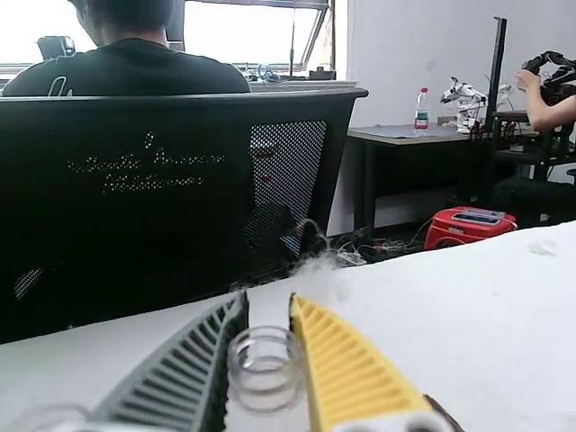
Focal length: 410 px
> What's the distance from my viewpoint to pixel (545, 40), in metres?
It's 2.83 meters away.
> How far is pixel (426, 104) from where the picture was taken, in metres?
Looks like 2.13 meters.
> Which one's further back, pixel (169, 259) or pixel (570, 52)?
Pixel (570, 52) lies farther out.
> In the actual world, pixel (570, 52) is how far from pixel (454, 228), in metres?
That's roughly 2.23 meters.
